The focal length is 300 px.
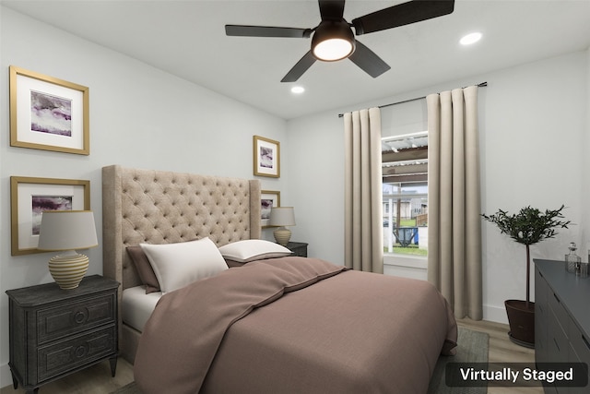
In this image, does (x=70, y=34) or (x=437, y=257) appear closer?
(x=70, y=34)

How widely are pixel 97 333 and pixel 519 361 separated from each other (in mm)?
3181

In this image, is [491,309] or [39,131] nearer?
[39,131]

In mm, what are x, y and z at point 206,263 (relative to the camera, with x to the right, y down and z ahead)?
(-759, 572, 2576)

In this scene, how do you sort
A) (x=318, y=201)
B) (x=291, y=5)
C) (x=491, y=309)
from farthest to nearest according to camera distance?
1. (x=318, y=201)
2. (x=491, y=309)
3. (x=291, y=5)

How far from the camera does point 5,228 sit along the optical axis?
6.75 ft

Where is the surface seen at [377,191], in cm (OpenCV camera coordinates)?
(104, -7, 378)

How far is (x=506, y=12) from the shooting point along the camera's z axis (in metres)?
2.17

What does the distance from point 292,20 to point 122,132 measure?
1.78 meters

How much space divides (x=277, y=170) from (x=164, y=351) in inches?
123

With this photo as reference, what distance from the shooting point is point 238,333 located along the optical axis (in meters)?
1.57

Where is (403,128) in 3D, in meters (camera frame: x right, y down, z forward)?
(1.36, -0.85, 3.74)

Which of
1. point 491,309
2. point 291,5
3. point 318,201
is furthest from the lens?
point 318,201

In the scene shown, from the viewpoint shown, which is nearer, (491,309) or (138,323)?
(138,323)

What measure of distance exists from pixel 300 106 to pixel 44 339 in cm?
356

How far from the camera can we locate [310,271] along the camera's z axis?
2.47m

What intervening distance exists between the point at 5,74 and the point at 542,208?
15.1 feet

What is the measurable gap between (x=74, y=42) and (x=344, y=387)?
308cm

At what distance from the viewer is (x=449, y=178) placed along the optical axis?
326 cm

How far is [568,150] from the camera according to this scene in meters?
2.81

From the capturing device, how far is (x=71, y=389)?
2021 millimetres

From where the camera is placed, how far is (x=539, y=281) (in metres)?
2.20

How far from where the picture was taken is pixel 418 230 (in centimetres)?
436
